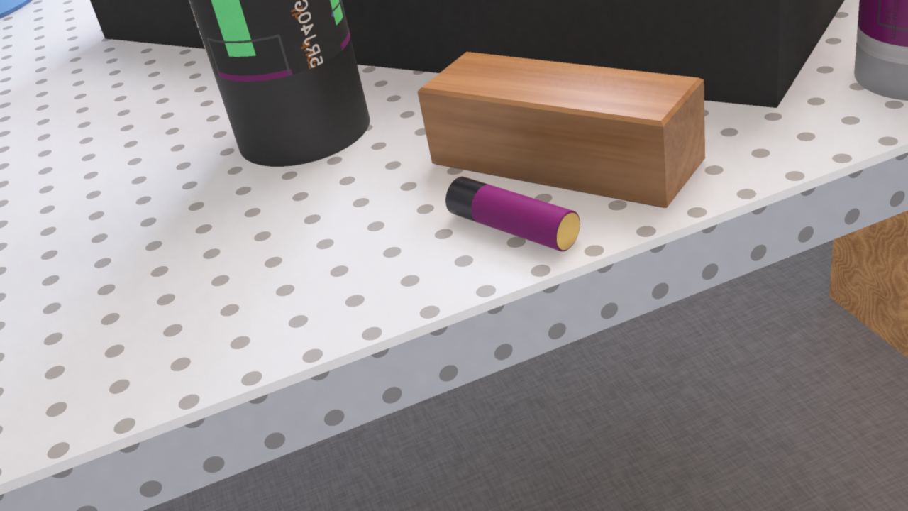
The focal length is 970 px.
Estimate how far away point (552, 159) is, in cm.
35.3
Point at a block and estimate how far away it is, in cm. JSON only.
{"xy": [567, 125], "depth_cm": 34.0}
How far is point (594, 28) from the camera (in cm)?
40.5
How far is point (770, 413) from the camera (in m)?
1.295
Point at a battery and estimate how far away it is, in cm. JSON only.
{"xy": [513, 213], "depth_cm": 33.0}
